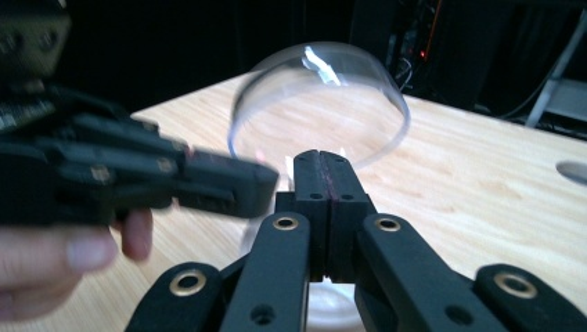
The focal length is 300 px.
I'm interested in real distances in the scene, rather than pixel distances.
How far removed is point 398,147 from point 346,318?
241 millimetres

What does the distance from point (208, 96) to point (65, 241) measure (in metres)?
0.470

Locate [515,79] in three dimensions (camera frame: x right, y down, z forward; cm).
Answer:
(111.6, -43.3, 149.6)

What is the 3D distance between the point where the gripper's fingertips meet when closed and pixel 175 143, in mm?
74

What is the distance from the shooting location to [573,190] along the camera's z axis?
0.308 metres

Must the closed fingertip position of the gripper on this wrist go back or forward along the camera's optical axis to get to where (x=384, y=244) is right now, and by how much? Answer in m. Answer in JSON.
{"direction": "back", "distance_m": 0.048}

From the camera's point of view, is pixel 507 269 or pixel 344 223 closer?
pixel 507 269

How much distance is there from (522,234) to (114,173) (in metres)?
0.314

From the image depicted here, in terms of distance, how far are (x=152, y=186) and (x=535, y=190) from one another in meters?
0.363

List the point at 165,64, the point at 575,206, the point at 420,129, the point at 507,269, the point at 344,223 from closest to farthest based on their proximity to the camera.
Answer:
the point at 507,269 → the point at 344,223 → the point at 575,206 → the point at 420,129 → the point at 165,64

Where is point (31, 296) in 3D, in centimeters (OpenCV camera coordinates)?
(-11.4, 5.7, 13.0)

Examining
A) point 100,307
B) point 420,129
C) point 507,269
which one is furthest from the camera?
point 420,129

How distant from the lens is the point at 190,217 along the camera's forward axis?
29.1 centimetres

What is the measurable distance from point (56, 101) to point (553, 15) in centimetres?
184.0

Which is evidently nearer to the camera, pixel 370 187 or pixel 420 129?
pixel 370 187

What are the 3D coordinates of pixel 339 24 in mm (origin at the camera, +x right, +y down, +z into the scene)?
(214, -648, 1370)

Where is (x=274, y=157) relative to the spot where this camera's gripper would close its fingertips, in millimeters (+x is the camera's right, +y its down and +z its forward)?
(-19, -12, 58)

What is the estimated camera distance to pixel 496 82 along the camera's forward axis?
155.1 cm

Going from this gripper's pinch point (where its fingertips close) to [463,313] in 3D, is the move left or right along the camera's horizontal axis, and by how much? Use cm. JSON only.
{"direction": "right", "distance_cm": 1.9}

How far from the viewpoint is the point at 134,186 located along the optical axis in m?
0.109

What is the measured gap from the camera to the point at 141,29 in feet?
3.510

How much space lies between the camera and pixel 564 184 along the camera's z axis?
31.6 cm

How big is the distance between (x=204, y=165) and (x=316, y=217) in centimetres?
6.0

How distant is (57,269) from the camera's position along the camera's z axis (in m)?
0.107

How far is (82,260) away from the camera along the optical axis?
0.109 m

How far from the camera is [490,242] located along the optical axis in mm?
256

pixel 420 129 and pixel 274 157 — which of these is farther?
pixel 420 129
